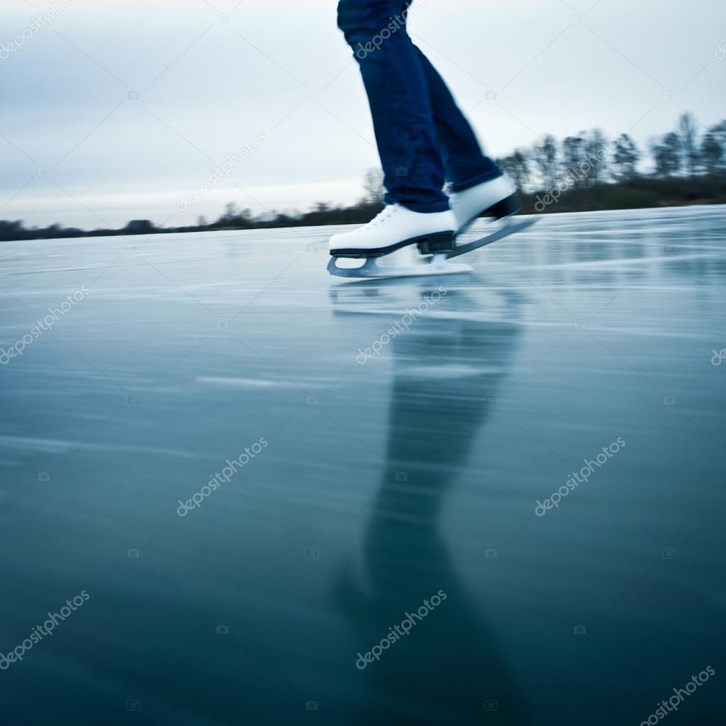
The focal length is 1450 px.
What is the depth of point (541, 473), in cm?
160.4
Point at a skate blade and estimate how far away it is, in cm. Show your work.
Location: (397, 271)
Edge pixels: (327, 270), (470, 267)
Apparent span = √((470 − 327)² + (270 − 267)²) = 143 px
Actual span ≈ 28.5 cm
Distance = focal length × actual span ÷ apparent span = 1450 × 28.5 ÷ 143 = 289.0 cm
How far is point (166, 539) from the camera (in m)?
1.53
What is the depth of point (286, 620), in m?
1.43
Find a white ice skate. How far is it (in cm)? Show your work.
Location: (395, 239)
Edge pixels: (330, 253), (455, 236)
Apparent span = √((455 − 330)² + (253 − 236)²) = 126 px
Actual span ≈ 24.6 cm
Distance = focal length × actual span ÷ apparent span = 1450 × 24.6 ÷ 126 = 283.1 cm
